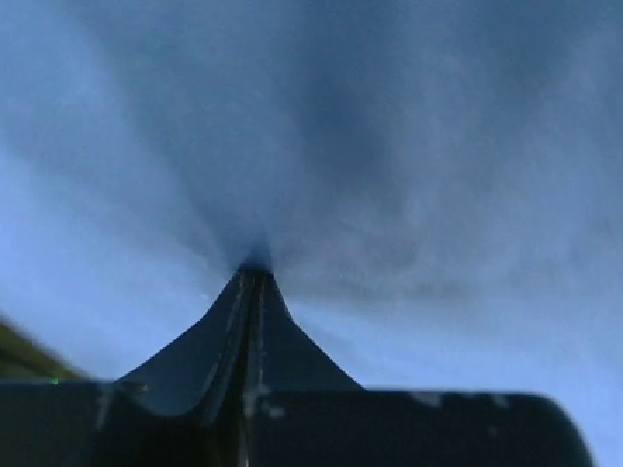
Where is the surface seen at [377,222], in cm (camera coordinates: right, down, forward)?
(1.3, -0.2, 11.5)

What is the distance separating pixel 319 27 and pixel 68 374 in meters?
0.257

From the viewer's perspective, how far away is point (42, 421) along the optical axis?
3.1cm

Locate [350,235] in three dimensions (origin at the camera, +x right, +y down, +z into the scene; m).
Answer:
(0.008, 0.000, 0.121)

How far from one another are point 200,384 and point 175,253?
80mm

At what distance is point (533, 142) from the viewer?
88 millimetres

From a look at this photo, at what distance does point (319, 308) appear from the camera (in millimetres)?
151

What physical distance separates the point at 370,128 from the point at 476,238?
3.3 cm

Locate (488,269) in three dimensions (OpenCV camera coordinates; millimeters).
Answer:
(37, 7, 117)

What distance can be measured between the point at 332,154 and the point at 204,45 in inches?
1.17

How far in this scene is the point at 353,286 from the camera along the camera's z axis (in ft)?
0.452

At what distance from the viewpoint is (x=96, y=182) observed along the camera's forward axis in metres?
0.133

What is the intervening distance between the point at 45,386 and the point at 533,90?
0.244ft

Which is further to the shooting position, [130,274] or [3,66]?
[130,274]

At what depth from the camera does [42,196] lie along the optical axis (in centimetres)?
14.7

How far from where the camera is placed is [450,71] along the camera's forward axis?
0.082 m

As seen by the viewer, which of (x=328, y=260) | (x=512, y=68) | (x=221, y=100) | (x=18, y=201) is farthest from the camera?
(x=18, y=201)

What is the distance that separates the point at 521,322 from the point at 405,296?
27mm

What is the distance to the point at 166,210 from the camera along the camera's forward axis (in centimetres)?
13.4

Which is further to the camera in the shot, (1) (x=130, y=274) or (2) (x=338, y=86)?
(1) (x=130, y=274)

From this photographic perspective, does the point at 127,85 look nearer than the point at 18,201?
Yes

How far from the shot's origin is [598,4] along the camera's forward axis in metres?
0.069

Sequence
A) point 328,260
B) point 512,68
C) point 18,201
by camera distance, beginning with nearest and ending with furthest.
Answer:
point 512,68, point 328,260, point 18,201
